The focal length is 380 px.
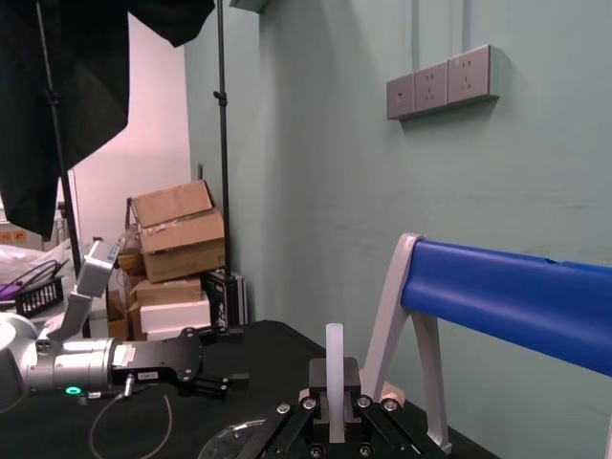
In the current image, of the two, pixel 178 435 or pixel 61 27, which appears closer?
pixel 178 435

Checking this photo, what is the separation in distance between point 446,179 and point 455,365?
406 millimetres

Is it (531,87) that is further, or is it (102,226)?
(102,226)

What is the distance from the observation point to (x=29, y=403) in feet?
1.867

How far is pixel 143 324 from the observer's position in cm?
169.4

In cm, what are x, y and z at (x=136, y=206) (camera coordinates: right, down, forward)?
(-81.4, -13.9, 176.0)

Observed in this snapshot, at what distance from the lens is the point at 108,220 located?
239.8 centimetres

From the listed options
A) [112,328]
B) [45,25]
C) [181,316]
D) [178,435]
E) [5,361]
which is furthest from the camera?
[112,328]

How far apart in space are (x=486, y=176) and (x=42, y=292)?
4.116 feet

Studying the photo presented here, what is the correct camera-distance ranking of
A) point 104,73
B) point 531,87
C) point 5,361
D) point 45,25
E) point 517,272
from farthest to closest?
point 104,73, point 45,25, point 531,87, point 5,361, point 517,272

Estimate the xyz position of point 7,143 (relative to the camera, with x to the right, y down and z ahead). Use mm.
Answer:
(-839, -254, 1034)

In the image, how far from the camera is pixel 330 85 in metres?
1.129

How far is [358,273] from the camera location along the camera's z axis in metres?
1.087

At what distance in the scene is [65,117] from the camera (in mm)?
1132

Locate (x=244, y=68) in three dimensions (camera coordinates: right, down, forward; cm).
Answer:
(-29.1, -74.5, 166.9)

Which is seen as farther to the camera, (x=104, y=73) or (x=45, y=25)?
(x=104, y=73)

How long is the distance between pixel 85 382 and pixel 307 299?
988mm

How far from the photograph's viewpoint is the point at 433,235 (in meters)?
0.839

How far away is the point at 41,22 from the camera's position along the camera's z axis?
102.0 centimetres

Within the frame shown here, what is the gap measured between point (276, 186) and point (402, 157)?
0.681m

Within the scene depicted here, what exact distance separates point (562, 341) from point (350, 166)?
862 mm

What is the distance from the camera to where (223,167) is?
1.189 m

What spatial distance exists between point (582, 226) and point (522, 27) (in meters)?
0.355
